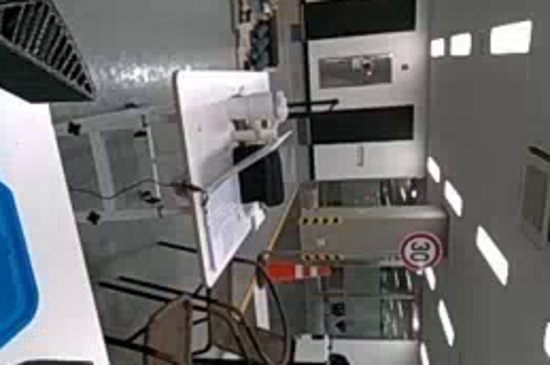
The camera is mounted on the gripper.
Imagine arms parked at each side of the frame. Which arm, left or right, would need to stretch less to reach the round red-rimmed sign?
right
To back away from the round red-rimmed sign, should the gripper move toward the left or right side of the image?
left
